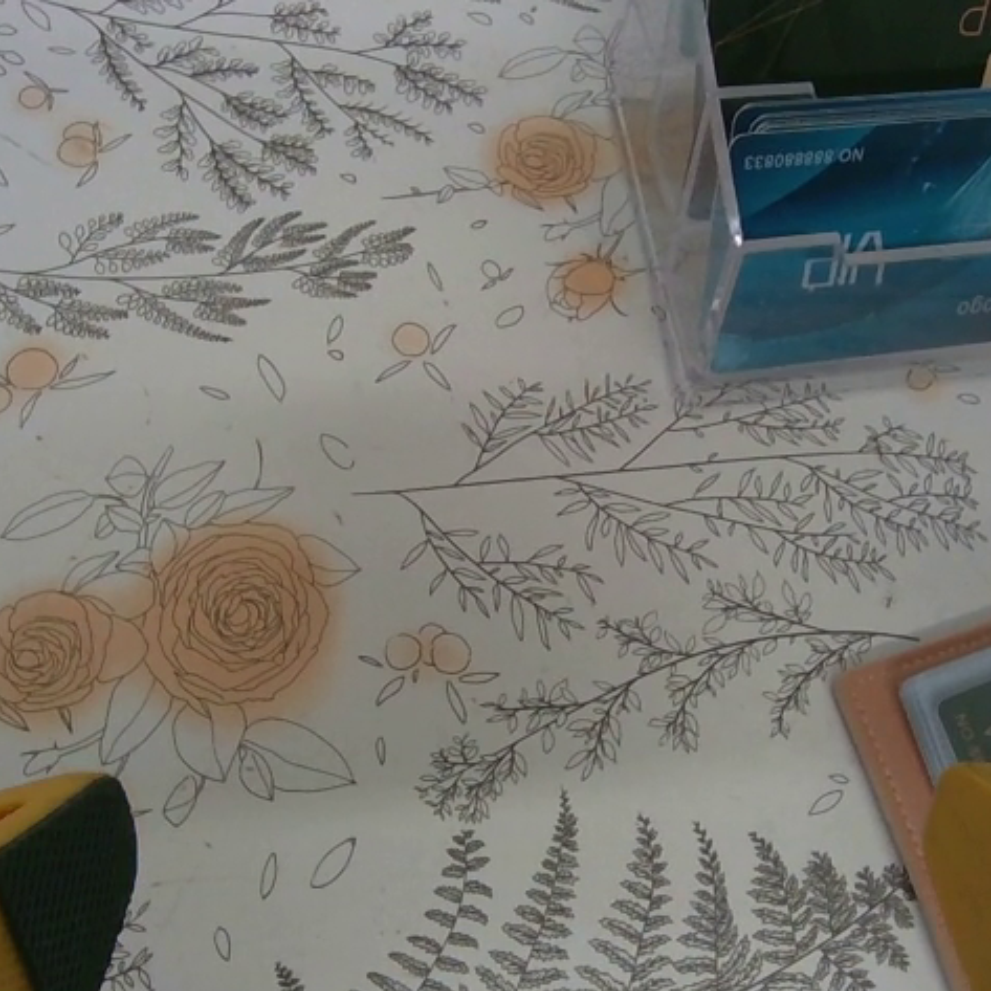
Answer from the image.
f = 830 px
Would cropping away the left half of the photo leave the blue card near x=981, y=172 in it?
yes
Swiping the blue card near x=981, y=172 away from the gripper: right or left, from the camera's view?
right
